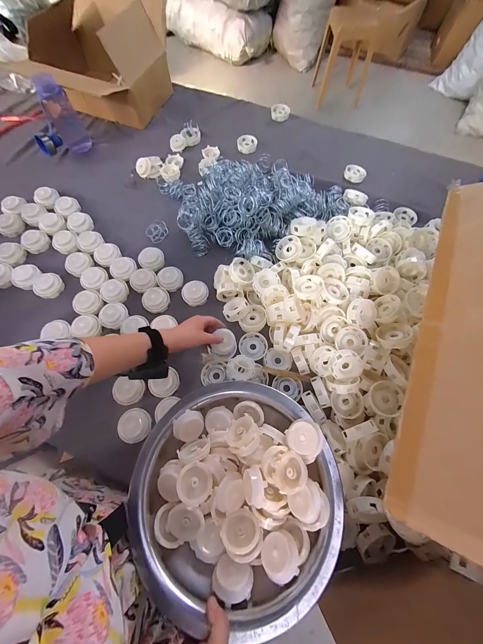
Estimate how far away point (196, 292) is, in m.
0.578
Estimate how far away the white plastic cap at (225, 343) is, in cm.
52.4
